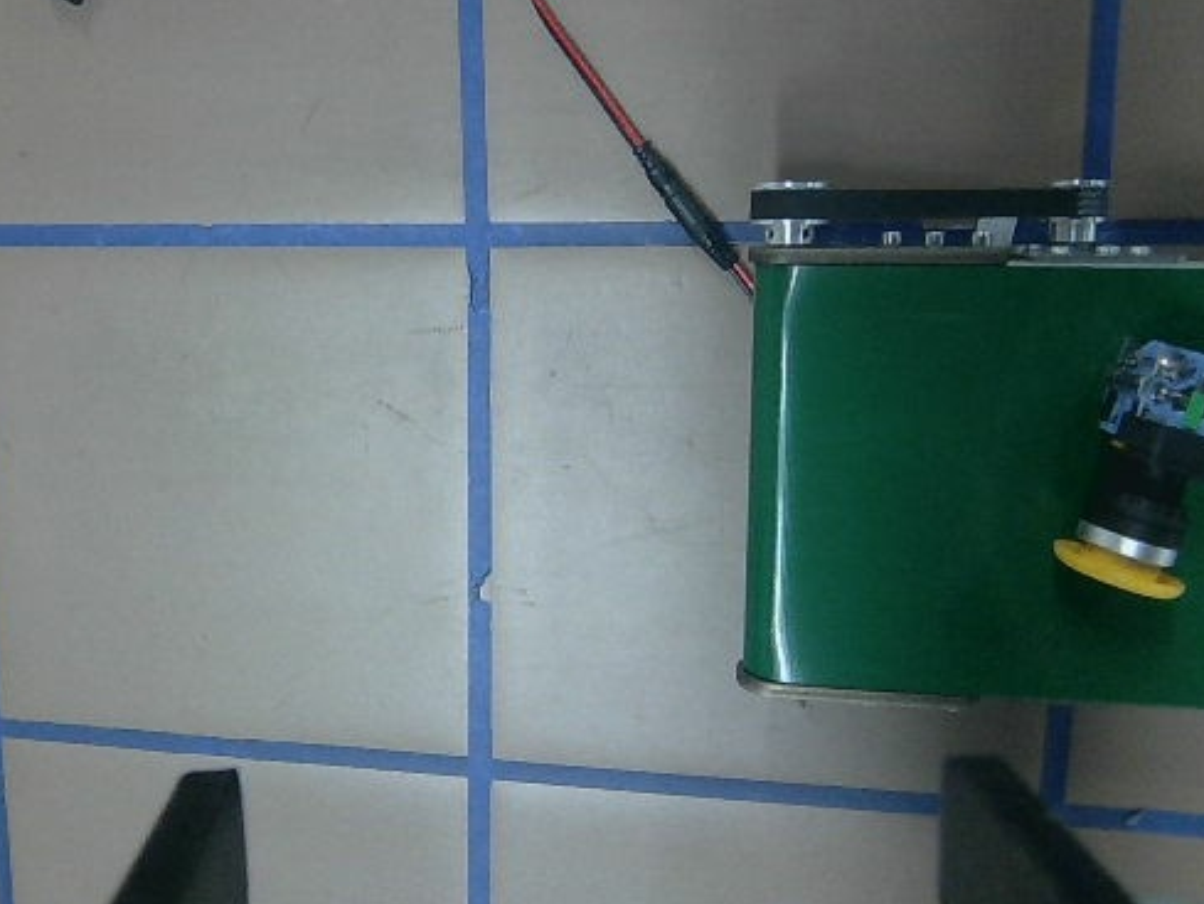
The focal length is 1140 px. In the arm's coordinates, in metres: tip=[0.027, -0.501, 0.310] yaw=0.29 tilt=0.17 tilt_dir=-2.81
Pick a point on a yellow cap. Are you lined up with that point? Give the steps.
Yellow cap: pixel (1091, 560)
Where the gripper would land: (657, 424)
Offset right in the image ≈ 0.141 m
Offset up in the image ≈ -0.030 m
Image right, in the arm's axes = (cos(yaw), sin(yaw)) = (cos(0.29), sin(0.29)) = (0.958, 0.286)
Image up, in the arm's axes = (-sin(yaw), cos(yaw)) = (-0.286, 0.958)
Move = offset right × image right + offset up × image up = 0.141 × (0.958, 0.286) + (-0.030) × (-0.286, 0.958) = (0.144, 0.012) m
New position = tip + move = (0.027, -0.501) + (0.144, 0.012) = (0.171, -0.489) m
Distance to move = √(0.144² + 0.012²) = 0.144 m
Lined up (within 0.02 m)? 0.144 ≥ 0.02, so no
